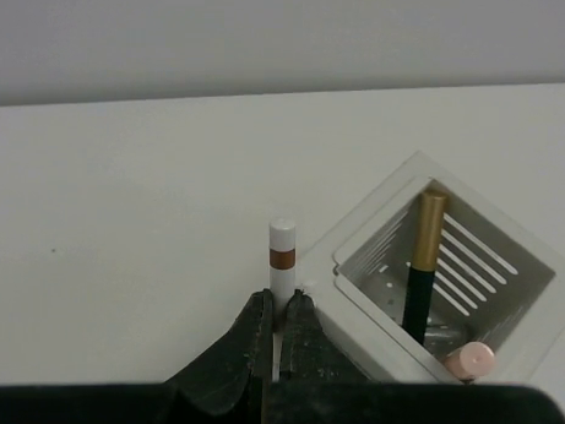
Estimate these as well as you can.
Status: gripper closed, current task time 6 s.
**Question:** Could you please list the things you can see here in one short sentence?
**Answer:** There is a dark gripper, a white stick with a brown band, and a white slotted box holding a green and gold stick and a pink one.

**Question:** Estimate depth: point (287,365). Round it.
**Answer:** 9 cm

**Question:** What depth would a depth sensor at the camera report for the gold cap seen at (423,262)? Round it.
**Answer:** 24 cm

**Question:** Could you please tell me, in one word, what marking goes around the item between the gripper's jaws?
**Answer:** Band

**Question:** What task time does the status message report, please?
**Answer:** 6 s

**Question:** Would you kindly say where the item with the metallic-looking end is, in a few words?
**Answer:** In the white box

